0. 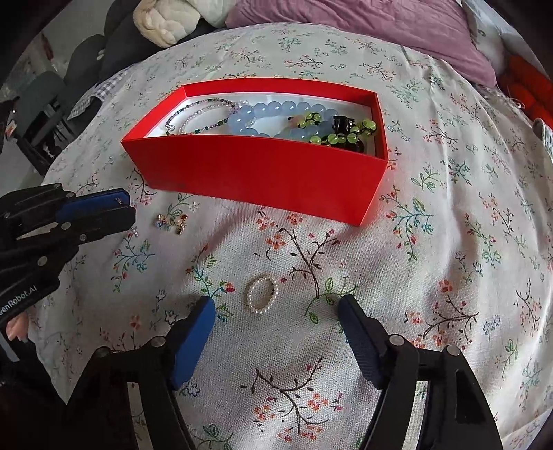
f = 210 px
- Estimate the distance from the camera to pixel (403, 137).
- Approximately 16.8 centimeters.
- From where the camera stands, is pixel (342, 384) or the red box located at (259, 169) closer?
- Pixel (342, 384).
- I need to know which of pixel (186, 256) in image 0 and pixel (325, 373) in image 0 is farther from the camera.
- Pixel (186, 256) in image 0.
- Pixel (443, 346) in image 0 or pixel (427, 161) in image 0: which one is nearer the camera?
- Pixel (443, 346) in image 0.
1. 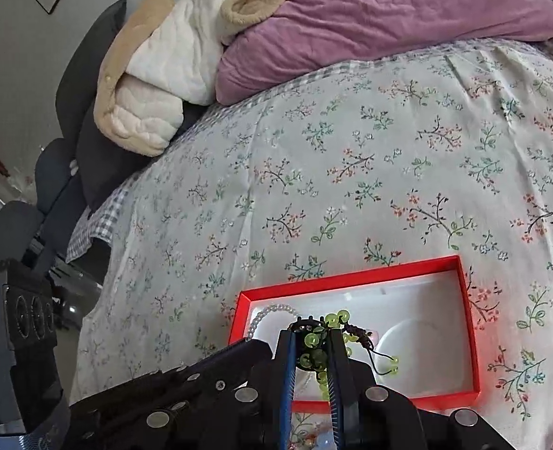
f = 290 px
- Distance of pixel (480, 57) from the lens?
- Approximately 31.0 centimeters.
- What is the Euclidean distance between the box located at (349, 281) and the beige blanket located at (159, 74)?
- Approximately 70.8 centimeters.
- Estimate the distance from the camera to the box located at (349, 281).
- Approximately 20.8 centimeters.
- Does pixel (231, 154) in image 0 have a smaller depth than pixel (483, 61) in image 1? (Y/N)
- Y.
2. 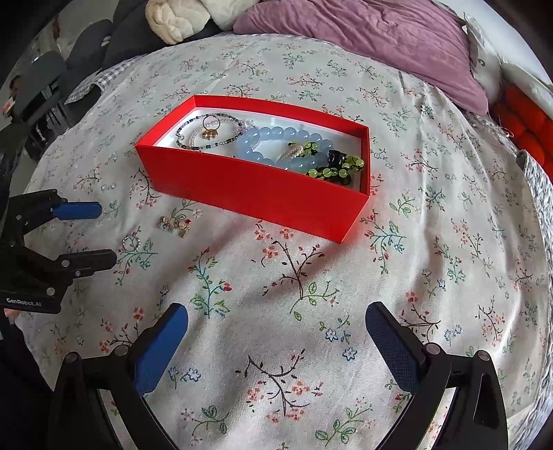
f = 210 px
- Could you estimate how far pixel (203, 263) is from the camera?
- Approximately 15.2 centimeters.
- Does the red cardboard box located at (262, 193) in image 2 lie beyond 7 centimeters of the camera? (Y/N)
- Y.
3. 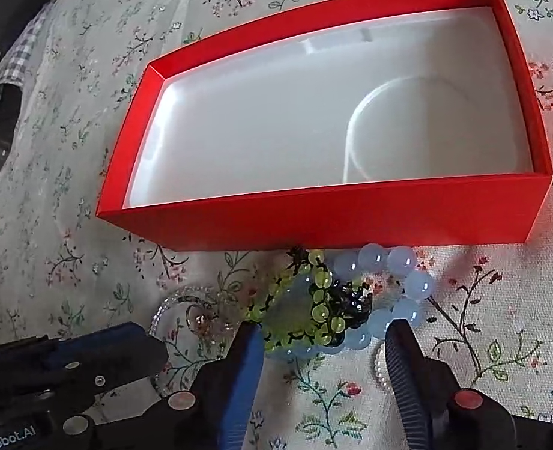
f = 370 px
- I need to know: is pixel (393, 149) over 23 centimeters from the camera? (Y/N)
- N.
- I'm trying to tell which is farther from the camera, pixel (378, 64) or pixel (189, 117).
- Pixel (189, 117).
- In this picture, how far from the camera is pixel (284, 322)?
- Approximately 14.7 centimeters.
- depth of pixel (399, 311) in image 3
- Approximately 13.7 centimeters.
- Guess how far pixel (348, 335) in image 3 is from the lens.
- Approximately 14.0 centimeters.
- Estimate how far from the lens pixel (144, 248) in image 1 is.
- Approximately 56.0 centimeters.
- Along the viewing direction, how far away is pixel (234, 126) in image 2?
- Approximately 17.5 centimeters.
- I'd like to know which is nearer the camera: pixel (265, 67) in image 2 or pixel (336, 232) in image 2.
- Pixel (336, 232) in image 2.
